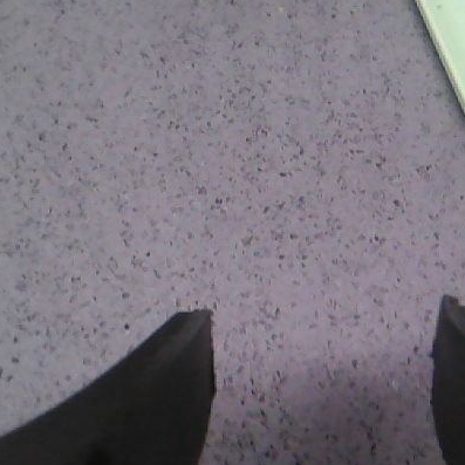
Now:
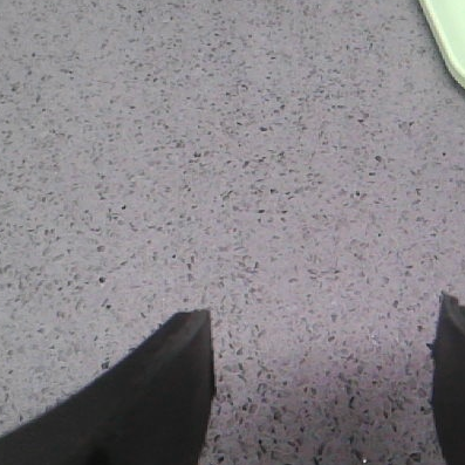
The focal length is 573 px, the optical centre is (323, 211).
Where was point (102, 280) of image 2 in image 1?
[127, 327]
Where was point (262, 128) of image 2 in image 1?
[283, 173]
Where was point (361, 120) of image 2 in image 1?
[378, 163]
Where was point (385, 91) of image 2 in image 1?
[402, 135]
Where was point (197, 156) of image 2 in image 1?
[219, 201]
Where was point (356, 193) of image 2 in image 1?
[375, 238]
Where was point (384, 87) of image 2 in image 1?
[401, 130]
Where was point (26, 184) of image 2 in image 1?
[55, 231]
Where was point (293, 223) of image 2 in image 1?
[313, 268]
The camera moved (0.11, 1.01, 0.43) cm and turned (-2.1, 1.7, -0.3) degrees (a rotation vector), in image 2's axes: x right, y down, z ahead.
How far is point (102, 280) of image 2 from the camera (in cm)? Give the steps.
Same point in image 1: (127, 327)
Lens distortion: small
With the camera's turn undone = (127, 327) rotated by (2.1, -1.7, 0.3) degrees = (109, 305)
Disparity in y = 305 - 280 = 25 px
Pixels from centre = 305 - 211 = 94 px
Depth = (focal length * move down - pixels from centre * move ahead) / disparity = (573 * 1.01 - 94 * 0.43) / 25 = (578.73 - 40.42) / 25 = 538.31 / 25 = 21.5 cm
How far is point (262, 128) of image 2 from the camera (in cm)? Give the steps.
Same point in image 1: (283, 173)
Lens distortion: small
With the camera's turn undone = (283, 173) rotated by (2.1, -1.7, 0.3) degrees = (266, 151)
Disparity in y = 151 - 128 = 23 px
Pixels from centre = 151 - 211 = -60 px
Depth = (focal length * move down - pixels from centre * move ahead) / disparity = (573 * 1.01 - (-60) * 0.43) / 23 = (578.73 - (-25.8)) / 23 = 604.53 / 23 = 26.3 cm
